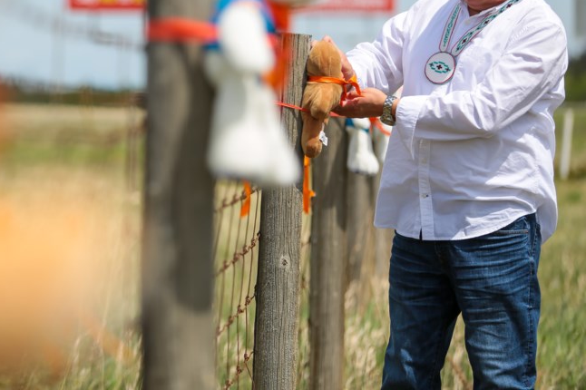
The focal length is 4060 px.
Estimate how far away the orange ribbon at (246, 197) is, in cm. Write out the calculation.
Endpoints: (247, 182), (243, 217)
Physical span ≈ 8.9 cm
Span in the image = √((247 - 243)² + (217 - 182)²) = 35 px
Depth = focal length × physical span / span in the image = 4060 × 8.9 / 35 = 1032.4 cm
